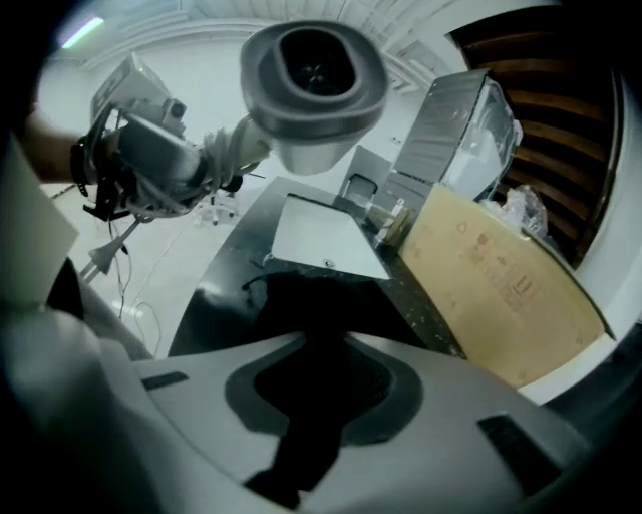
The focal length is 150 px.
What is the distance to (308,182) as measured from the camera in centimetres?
227.4

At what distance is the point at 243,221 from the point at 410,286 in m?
0.457

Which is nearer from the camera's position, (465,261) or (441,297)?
(465,261)

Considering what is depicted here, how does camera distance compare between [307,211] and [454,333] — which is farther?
[307,211]

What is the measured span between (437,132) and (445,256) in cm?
85.2

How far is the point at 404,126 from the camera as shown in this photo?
1.936 meters

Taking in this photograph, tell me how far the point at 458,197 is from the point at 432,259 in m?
0.179

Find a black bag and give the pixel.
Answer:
[313,302]

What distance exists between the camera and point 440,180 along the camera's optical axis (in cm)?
62.4

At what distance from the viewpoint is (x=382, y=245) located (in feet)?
1.746

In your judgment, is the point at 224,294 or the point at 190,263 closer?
the point at 224,294

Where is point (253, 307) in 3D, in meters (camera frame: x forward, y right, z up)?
(0.181, -0.095, -0.071)

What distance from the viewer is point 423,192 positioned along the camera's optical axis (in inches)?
28.17

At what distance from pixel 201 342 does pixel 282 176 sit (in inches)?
96.81

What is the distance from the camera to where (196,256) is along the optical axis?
1.140 meters

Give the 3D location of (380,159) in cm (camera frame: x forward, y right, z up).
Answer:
(212.5, 89.4, 153.1)

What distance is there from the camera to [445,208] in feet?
1.093

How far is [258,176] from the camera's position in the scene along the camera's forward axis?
201.5 centimetres
